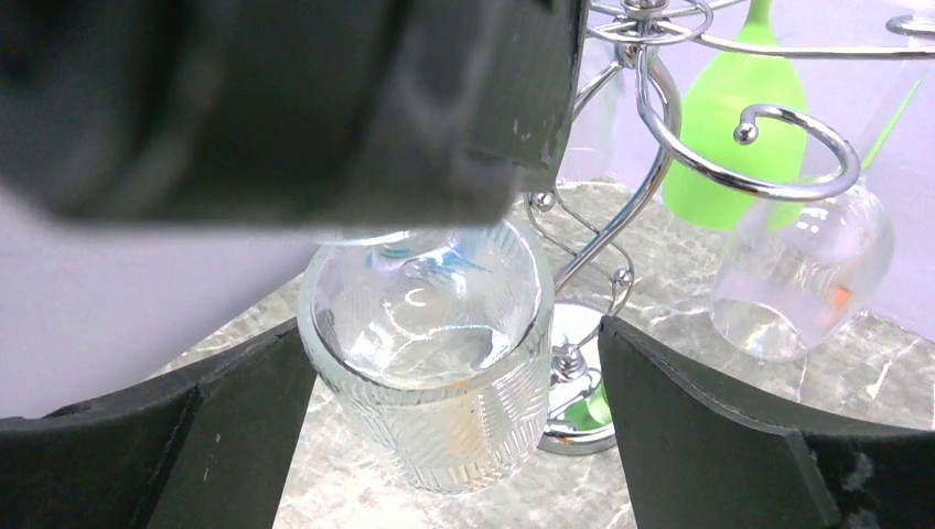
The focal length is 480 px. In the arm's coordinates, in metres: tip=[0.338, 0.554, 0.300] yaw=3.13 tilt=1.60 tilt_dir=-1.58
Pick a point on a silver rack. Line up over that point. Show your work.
Silver rack: at (641, 30)
Going straight down, the gripper lands at: (457, 322)
Error right in the image ≈ 0.076 m
Error up in the image ≈ 0.119 m
Image right, in the arm's axes = (cos(yaw), sin(yaw)) = (cos(3.13), sin(3.13)) = (-1.000, 0.012)
Image up, in the arm's axes = (-sin(yaw), cos(yaw)) = (-0.012, -1.000)
Move = error right × image right + error up × image up = 0.076 × (-1.000, 0.012) + 0.119 × (-0.012, -1.000) = (-0.077, -0.118) m
Goal = tip + move = (0.338, 0.554) + (-0.077, -0.118) = (0.261, 0.436) m
Distance to move = √((-0.077)² + (-0.118)²) = 0.141 m
Lined up already (within 0.02 m)? 0.141 ≥ 0.02, so no
